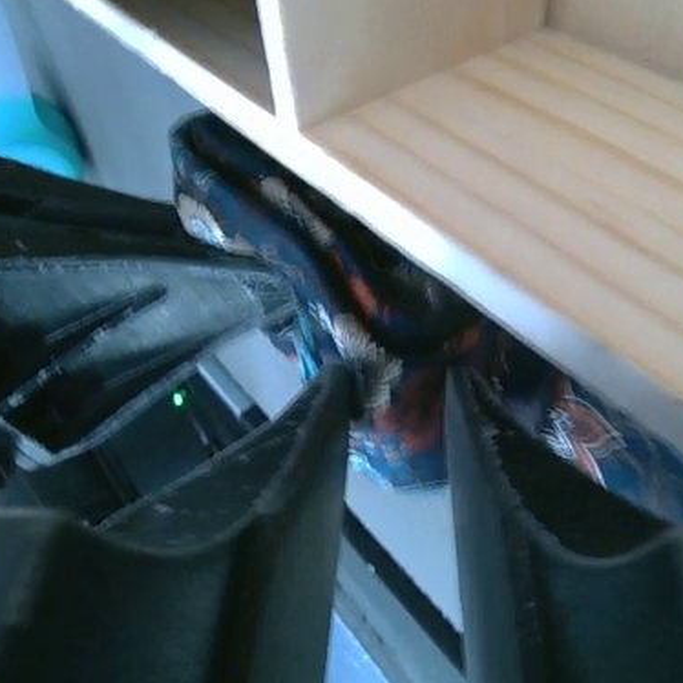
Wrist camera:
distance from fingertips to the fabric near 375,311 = 18 millimetres.
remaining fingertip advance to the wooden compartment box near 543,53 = 9 millimetres.
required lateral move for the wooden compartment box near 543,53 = Right.
